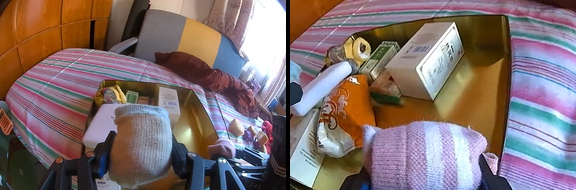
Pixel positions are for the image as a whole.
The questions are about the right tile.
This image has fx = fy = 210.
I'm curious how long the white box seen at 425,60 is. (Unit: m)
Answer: approx. 0.113 m
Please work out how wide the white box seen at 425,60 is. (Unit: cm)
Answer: approx. 6.7 cm
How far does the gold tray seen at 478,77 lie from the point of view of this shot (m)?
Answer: approx. 0.252 m
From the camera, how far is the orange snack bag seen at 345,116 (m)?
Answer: approx. 0.206 m
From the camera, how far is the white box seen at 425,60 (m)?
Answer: approx. 0.215 m
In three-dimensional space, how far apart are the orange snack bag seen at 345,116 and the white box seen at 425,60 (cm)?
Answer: approx. 10.4 cm
